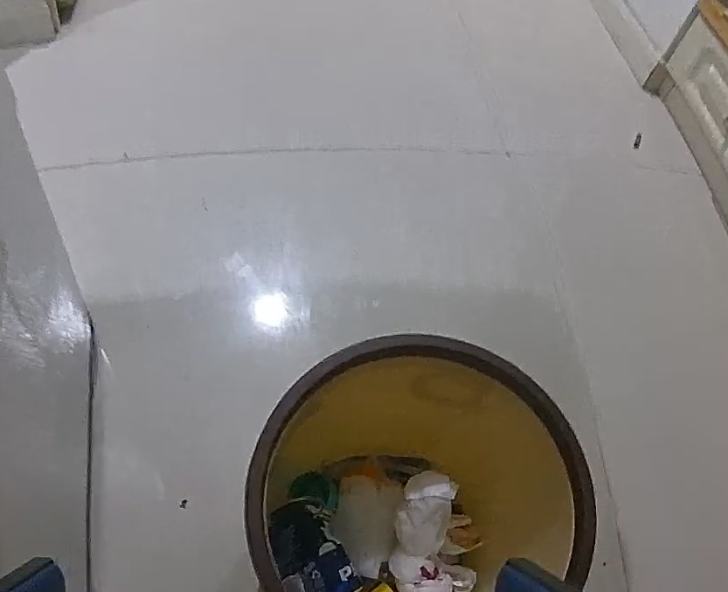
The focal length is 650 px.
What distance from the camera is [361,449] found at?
607mm

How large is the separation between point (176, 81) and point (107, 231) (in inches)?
11.36

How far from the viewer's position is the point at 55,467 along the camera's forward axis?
1.449ft

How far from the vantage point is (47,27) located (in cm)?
91.4

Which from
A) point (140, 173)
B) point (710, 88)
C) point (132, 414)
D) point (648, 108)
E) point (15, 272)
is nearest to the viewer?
point (15, 272)

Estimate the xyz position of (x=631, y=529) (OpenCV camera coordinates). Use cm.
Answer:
(33.0, 26.4, 70.6)

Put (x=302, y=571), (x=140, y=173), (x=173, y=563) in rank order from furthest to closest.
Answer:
1. (x=140, y=173)
2. (x=173, y=563)
3. (x=302, y=571)

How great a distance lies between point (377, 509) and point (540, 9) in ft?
3.504

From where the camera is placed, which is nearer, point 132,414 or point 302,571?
point 302,571

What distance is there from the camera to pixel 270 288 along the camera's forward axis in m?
0.766

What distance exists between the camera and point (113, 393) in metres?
0.665

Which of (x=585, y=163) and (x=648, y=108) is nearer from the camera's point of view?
(x=585, y=163)

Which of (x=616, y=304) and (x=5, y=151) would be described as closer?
(x=5, y=151)

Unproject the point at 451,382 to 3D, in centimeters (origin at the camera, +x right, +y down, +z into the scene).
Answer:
(6.8, 6.6, 50.3)

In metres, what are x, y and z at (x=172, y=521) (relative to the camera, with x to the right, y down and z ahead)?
(-0.192, 0.225, 0.611)

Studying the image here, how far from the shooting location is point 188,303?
73.5 centimetres

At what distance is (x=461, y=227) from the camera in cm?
86.8

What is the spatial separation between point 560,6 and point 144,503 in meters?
1.219

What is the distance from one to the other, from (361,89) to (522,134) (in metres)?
0.256

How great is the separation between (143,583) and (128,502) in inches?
3.40

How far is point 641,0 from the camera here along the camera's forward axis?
1128 mm

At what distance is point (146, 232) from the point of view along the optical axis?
774 mm

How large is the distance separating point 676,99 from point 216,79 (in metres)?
0.813
